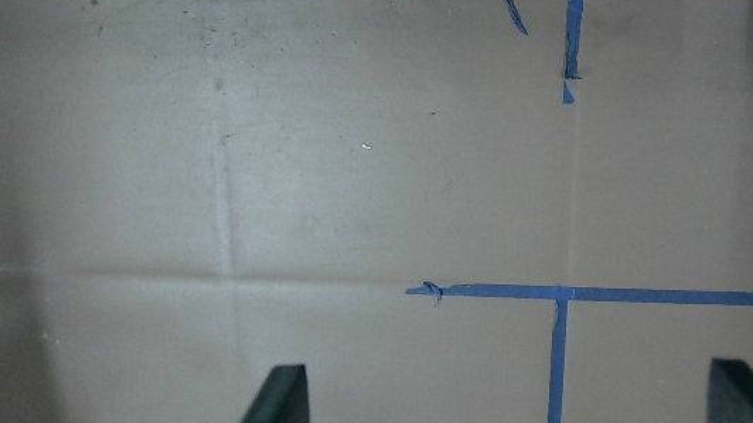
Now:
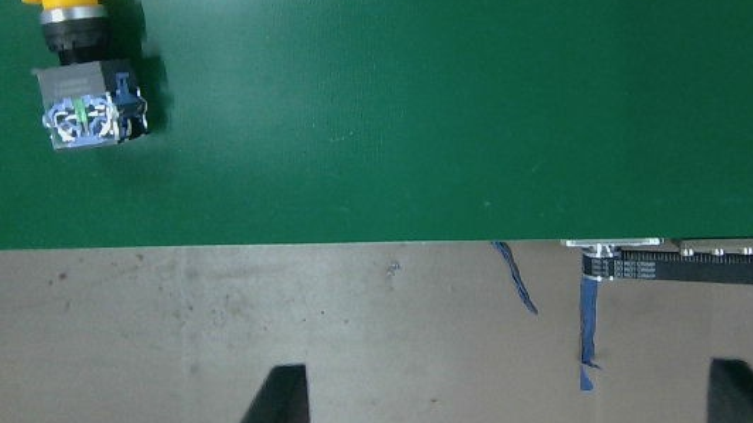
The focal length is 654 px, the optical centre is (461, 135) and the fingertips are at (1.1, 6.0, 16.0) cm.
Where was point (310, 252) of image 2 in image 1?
out of view
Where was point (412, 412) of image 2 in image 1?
[414, 123]
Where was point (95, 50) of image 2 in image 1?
out of view
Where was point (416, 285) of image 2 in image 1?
[419, 8]
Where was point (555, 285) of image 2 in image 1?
[544, 5]
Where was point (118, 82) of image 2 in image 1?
out of view
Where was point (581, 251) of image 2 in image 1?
out of view
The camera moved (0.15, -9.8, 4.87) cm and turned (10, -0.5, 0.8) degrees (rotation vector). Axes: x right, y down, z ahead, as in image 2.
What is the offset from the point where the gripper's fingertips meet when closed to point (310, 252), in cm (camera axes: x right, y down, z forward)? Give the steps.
In image 1: out of view, so can't triangulate
Depth ≈ 39.8 cm
Right of the camera = (x - centre x) · depth / focal length = (310 - 461) · 39.8 / 654 = -9.2 cm
Down from the camera = (y - centre y) · depth / focal length = (252 - 135) · 39.8 / 654 = 7.1 cm
From the fingertips = (right, down, depth) - fingertips = (-9.2, 7.1, 39.8) - (1.1, 6.0, 16.0) = (-10.3, 1.1, 23.8) cm
Between the fingers? no
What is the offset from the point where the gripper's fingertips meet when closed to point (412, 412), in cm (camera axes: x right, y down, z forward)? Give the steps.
In image 1: (414, 123)
Lens distortion: small
Without the rotation = (414, 123) rotated by (-10, 0.5, -0.8) degrees = (420, 239)
Parallax in y = 239 - 412 = -173 px
Pixels from centre = 239 - 135 = 104 px
Depth = (focal length · move down - pixels from centre · move ahead) / parallax = (654 · (-9.8) - 104 · 4.87) / (-173) = (-6409.2 - 506.48) / (-173) = -6915.68 / (-173) = 40.0 cm
Right of the camera = (x - centre x) · depth / focal length = (412 - 461) · 40.0 / 654 = -3.0 cm
Down from the camera = (y - centre y) · depth / focal length = (412 - 135) · 40.0 / 654 = 16.9 cm
From the fingertips = (right, down, depth) - fingertips = (-3.0, 16.9, 40.0) - (1.1, 6.0, 16.0) = (-4.1, 10.9, 24.0) cm
Between the fingers? no
